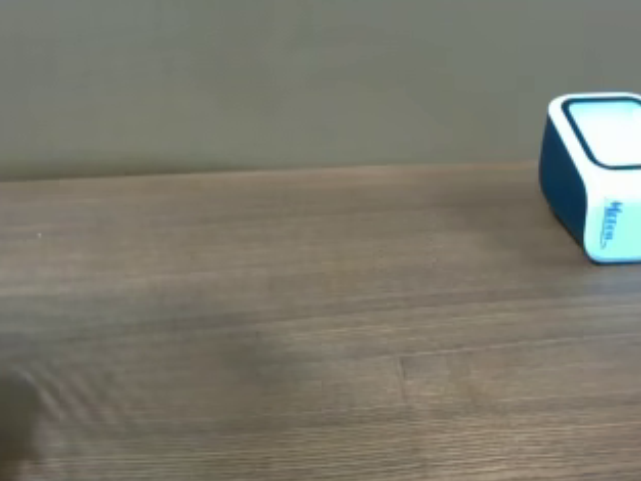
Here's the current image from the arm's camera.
Prompt: Point column 74, row 148 from point column 140, row 330, distance in mm? Digits only.
Response: 273

Prompt: Point column 54, row 240 from point column 510, row 213, distance in mm? Digits only.
Response: 363

Prompt: Point column 596, row 66 from point column 437, row 387, distance in mm? Digits only.
Response: 390

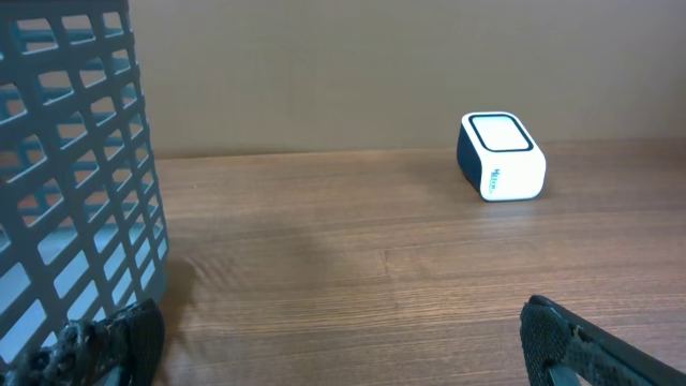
Prompt: Point column 127, row 220 from point column 361, row 29, distance in mm? Digits only.
Response: 438

Prompt: Point column 153, row 114 from point column 196, row 129, distance in mm? Digits only.
Response: 71

Prompt: Point column 278, row 291 from point column 354, row 232, distance in mm? Digits only.
Response: 122

